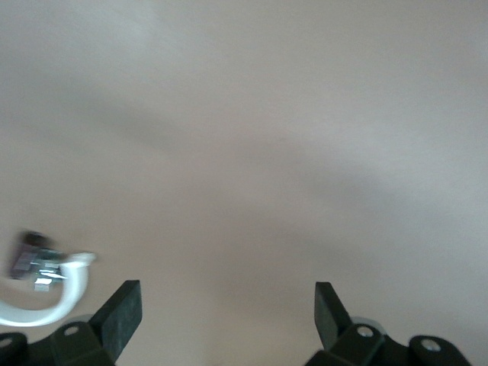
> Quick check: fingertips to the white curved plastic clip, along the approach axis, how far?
Roughly 228mm.
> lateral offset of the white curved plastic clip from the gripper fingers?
222mm left.
